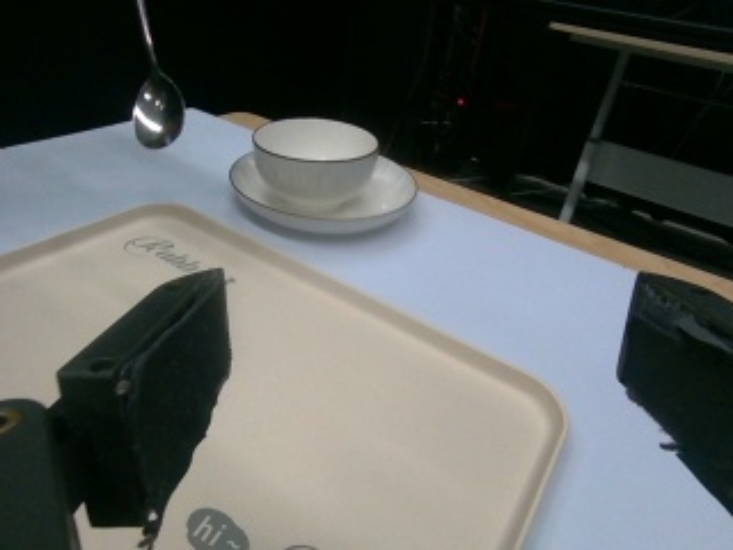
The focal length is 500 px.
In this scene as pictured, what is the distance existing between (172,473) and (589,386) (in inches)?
12.25

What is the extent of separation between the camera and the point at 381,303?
35.6cm

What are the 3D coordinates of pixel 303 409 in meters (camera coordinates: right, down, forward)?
(-0.036, 0.076, 0.284)

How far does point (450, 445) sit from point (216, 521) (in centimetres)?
12.5

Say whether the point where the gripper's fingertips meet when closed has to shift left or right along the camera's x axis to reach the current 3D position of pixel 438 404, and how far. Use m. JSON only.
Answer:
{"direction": "right", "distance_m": 0.033}

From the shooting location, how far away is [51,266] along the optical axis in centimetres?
36.7

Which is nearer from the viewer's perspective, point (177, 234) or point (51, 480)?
point (51, 480)

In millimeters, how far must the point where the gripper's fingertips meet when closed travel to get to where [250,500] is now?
171

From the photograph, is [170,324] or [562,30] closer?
[170,324]

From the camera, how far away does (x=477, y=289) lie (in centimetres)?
40.8

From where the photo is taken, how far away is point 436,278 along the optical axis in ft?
1.361

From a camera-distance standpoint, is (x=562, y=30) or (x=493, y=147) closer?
(x=562, y=30)

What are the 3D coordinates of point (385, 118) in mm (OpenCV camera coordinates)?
(76, -605, 1916)

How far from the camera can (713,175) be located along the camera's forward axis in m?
1.521

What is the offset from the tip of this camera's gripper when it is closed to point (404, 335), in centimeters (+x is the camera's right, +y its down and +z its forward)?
(1.6, 3.5, 23.2)

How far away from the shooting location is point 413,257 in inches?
17.27

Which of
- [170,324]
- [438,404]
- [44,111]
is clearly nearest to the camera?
[170,324]

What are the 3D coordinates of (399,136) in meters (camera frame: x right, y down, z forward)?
(0.132, -0.547, 1.964)

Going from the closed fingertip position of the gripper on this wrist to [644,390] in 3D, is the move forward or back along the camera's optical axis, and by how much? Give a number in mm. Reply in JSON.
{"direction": "back", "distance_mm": 29}

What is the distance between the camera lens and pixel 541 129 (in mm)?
1980

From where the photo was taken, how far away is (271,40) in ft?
4.572

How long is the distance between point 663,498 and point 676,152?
181.4cm

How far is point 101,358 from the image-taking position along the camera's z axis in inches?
2.58

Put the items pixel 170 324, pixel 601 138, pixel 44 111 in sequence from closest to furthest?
pixel 170 324 → pixel 44 111 → pixel 601 138

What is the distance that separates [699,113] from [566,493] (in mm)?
1824

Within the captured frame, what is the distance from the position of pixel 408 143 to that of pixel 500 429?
1.811 metres

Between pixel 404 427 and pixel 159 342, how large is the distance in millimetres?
229
